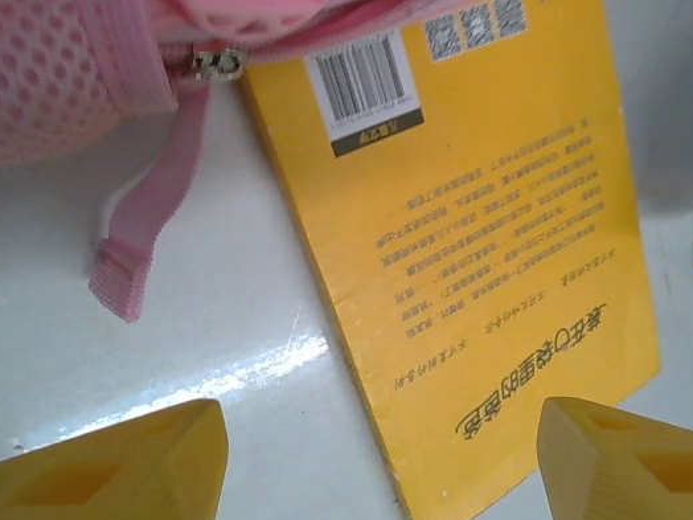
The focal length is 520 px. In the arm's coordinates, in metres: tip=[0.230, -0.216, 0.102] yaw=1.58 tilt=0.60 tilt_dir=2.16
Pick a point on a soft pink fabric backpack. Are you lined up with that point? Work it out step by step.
Soft pink fabric backpack: at (91, 20)
Going straight down, the gripper lands at: (253, 314)
Offset right in the image ≈ -0.041 m
Offset up in the image ≈ 0.070 m
Image right, in the arm's axes = (cos(yaw), sin(yaw)) = (cos(1.58), sin(1.58)) = (-0.009, 1.000)
Image up, in the arm's axes = (-sin(yaw), cos(yaw)) = (-1.000, -0.009)
Move = offset right × image right + offset up × image up = -0.041 × (-0.009, 1.000) + 0.070 × (-1.000, -0.009) = (-0.070, -0.042) m
Target = tip + move = (0.230, -0.216) + (-0.070, -0.042) = (0.160, -0.258) m
Length of the move = √((-0.070)² + (-0.042)²) = 0.082 m
Lined up (within 0.02 m)? 0.082 ≥ 0.02, so no
